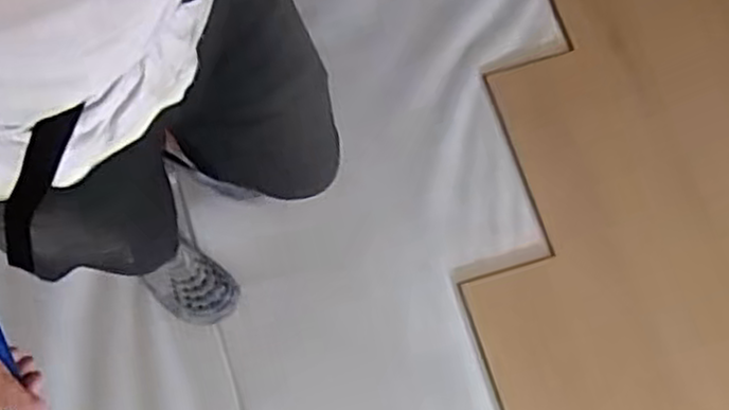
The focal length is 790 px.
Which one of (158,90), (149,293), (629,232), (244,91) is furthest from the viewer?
(629,232)

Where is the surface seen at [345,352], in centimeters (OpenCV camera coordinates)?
(-3.6, 27.0, 146.2)

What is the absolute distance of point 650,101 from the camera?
5.388 ft

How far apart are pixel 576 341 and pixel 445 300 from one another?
0.244 metres

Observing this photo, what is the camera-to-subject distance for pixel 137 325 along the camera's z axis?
142.0cm

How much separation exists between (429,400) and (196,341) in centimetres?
43.5

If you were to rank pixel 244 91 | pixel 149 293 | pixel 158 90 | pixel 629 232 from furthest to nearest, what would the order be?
pixel 629 232 > pixel 149 293 > pixel 244 91 > pixel 158 90

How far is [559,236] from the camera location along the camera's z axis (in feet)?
5.153

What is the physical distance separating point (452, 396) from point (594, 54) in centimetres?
74.5

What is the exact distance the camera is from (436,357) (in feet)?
4.826

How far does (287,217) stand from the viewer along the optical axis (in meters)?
1.508

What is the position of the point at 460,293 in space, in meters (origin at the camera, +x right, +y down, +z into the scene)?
(0.177, 0.168, 1.536)

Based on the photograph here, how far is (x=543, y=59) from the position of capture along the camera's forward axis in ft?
5.446

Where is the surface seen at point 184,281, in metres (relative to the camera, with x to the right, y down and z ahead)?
(-0.327, 0.139, 1.412)

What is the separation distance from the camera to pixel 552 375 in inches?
58.63

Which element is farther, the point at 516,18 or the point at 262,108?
the point at 516,18

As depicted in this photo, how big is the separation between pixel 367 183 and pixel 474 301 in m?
0.300

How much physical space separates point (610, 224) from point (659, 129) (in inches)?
8.55

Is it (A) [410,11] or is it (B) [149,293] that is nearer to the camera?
(B) [149,293]

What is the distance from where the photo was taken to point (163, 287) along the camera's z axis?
1.419 metres

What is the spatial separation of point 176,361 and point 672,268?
3.043 ft

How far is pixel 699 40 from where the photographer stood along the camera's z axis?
5.557 feet

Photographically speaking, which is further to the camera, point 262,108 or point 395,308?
point 395,308
